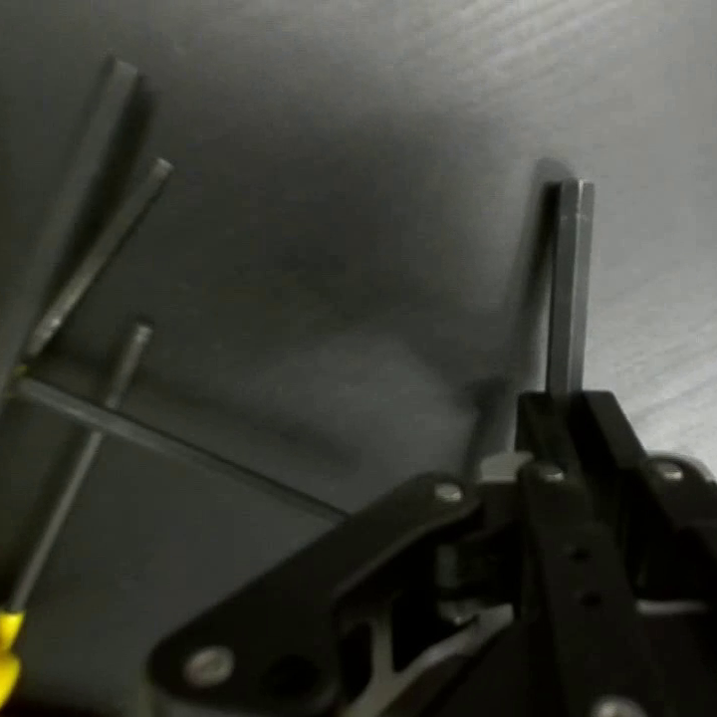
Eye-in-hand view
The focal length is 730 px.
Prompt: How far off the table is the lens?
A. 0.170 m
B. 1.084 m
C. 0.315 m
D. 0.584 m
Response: A. 0.170 m

